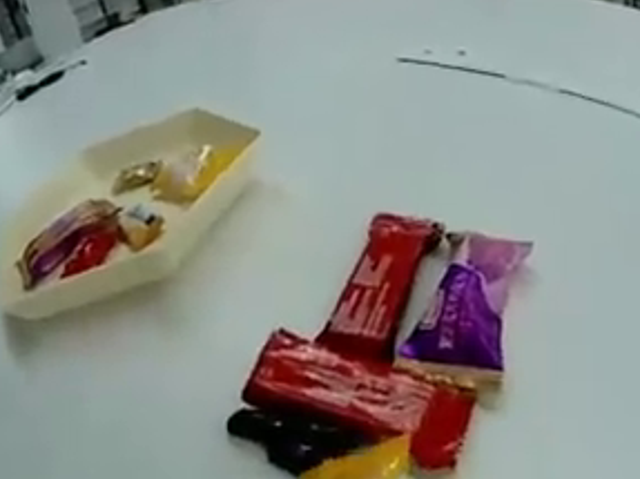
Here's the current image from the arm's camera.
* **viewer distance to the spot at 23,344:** 24.9 cm
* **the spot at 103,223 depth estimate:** 29.4 cm
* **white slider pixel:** white slider not visible
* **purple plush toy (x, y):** not in frame
